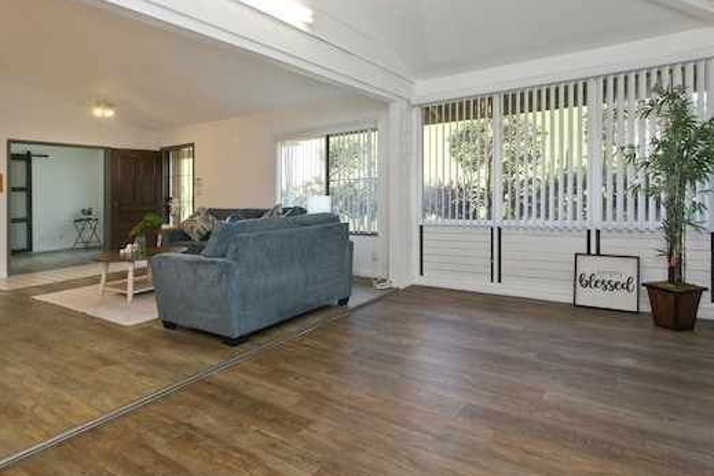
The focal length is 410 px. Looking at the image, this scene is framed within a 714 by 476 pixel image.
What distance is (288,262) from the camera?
3584 millimetres

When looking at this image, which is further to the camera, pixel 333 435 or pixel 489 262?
pixel 489 262

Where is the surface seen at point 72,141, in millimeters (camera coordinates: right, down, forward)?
(-4862, -1660, 6841)

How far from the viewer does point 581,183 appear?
4199mm

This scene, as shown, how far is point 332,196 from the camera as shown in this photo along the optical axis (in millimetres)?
6183

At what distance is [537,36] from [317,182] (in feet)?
11.6

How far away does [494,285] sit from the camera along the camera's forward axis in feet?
15.9

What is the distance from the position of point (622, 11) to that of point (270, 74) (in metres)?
3.88

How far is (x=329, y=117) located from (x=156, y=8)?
3.77 metres

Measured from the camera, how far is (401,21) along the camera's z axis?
13.5 feet

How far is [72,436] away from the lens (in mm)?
1991

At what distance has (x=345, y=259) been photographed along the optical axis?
171 inches

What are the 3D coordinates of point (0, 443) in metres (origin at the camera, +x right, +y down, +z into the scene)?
(-1.65, 0.95, 1.93)

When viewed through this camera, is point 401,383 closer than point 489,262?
Yes

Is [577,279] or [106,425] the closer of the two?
[106,425]

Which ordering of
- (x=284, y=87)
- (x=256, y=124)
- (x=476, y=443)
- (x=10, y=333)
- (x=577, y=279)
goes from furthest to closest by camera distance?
1. (x=256, y=124)
2. (x=284, y=87)
3. (x=577, y=279)
4. (x=10, y=333)
5. (x=476, y=443)

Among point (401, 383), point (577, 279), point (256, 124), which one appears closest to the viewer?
point (401, 383)

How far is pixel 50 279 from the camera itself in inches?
224

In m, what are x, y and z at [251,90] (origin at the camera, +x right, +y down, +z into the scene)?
(-1.54, -2.15, 5.82)

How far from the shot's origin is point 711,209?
365 centimetres

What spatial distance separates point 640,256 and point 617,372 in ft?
6.14

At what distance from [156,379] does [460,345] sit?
6.94 feet

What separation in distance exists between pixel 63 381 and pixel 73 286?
3220 millimetres
